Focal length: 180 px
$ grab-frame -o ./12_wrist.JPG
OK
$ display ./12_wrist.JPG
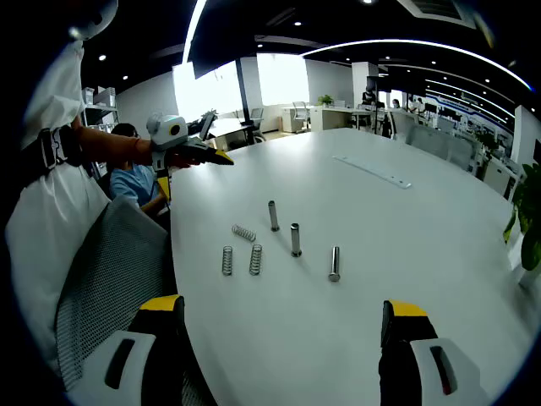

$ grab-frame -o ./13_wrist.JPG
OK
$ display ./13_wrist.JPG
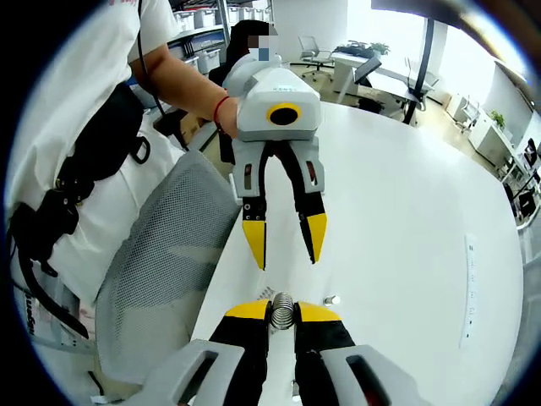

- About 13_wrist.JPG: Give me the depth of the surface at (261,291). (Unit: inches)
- Approximately 10.9 inches.
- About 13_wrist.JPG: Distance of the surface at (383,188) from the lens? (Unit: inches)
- Approximately 14.1 inches.
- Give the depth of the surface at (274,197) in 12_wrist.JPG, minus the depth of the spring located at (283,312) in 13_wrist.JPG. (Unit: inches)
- 12.3 inches.
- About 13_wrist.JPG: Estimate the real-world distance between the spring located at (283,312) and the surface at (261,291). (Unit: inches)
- Approximately 7.3 inches.
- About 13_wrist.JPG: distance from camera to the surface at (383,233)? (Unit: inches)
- Approximately 12.1 inches.
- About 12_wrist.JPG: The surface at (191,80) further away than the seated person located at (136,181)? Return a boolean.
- True
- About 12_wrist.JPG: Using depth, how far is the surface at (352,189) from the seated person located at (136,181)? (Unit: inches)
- Approximately 38.1 inches.
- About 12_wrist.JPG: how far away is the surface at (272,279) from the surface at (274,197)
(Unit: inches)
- Approximately 8.6 inches.
